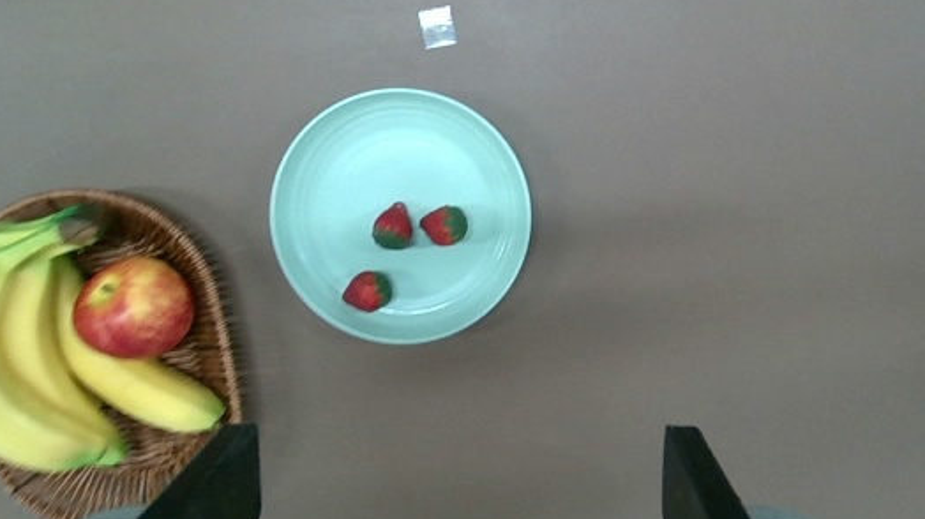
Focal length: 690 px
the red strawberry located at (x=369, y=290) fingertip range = 36.9 centimeters.
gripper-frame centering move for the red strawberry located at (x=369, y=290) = Left: 9.5 centimeters, then down: 5.1 centimeters.
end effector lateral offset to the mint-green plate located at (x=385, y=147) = Left: 8.5 centimeters.
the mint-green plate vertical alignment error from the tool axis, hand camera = Up: 5.7 centimeters.
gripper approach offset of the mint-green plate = 37.5 centimeters.
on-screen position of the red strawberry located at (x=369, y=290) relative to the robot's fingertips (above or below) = Above.
